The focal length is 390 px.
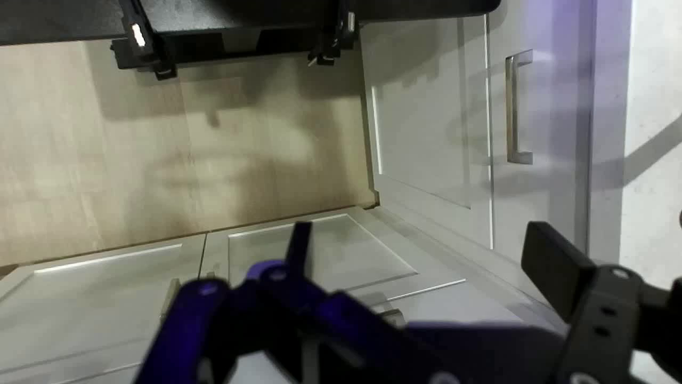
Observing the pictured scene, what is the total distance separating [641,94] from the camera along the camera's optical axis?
1.332 ft

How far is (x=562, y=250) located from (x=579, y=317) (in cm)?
4.7

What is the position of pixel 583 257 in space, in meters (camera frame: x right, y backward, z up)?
(0.078, -0.127, -0.021)

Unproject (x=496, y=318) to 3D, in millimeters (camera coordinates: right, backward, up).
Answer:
(215, -553, -176)

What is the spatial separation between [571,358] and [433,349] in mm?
26

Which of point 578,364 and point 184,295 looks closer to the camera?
point 578,364

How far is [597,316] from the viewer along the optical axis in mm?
90

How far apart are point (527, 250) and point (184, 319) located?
13.0cm

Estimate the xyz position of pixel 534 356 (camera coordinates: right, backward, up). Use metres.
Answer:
(0.042, -0.086, -0.036)

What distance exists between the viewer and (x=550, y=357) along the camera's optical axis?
3.34 inches

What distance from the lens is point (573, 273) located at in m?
0.126

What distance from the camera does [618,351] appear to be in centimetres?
7.8

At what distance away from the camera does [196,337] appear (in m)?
0.089

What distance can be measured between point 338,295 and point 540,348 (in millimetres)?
48

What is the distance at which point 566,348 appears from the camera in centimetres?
7.8

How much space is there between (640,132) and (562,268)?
381 mm

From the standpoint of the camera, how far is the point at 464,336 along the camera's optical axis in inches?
3.67

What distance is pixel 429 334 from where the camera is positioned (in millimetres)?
94

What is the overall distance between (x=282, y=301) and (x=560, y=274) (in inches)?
3.73
